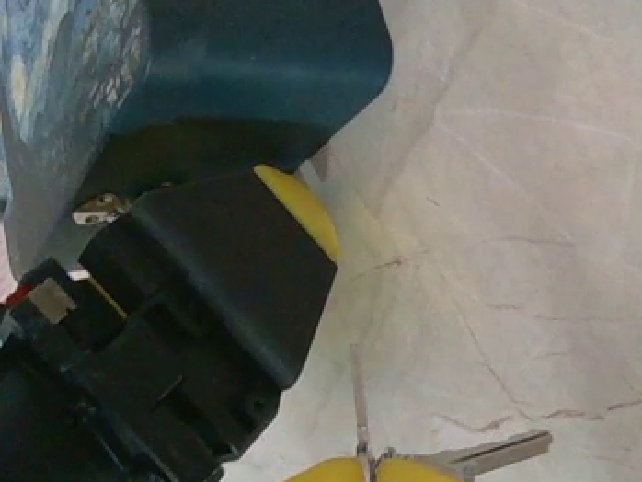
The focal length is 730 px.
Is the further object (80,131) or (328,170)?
(328,170)

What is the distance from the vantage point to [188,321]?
17.3cm

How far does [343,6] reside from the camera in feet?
0.654

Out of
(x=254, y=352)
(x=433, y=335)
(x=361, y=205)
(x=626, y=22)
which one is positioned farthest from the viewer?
(x=361, y=205)

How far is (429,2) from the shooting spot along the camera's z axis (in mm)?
192

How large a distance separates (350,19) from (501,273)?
0.267ft

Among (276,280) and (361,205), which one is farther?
(361,205)

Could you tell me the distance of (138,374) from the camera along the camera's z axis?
16.2 cm

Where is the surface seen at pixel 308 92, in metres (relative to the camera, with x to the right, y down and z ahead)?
(-0.003, -0.041, 0.199)

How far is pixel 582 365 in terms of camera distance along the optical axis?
6.30 inches

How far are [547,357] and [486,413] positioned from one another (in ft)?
0.087

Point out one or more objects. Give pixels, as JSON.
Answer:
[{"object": "key", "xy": [493, 453]}]

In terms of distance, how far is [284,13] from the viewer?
18.6 cm

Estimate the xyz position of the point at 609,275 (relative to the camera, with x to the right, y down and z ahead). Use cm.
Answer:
(6.2, 0.7, 15.2)

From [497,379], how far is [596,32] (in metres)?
0.087

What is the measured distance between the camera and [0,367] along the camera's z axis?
173 mm

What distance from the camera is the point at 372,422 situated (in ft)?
0.746

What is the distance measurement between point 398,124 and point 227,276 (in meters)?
0.068
